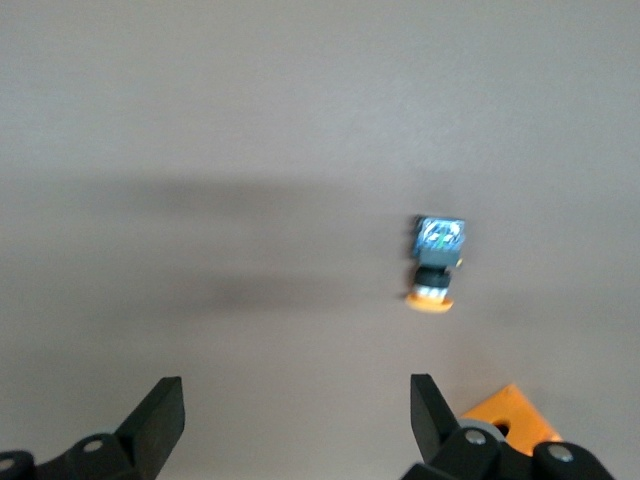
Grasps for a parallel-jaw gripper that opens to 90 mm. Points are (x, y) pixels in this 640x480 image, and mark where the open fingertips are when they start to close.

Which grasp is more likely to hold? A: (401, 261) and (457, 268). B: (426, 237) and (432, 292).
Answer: A

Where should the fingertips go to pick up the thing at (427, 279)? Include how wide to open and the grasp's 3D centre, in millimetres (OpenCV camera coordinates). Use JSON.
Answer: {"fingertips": [[400, 257], [460, 262]], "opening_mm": 53, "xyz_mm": [95, 16, 338]}

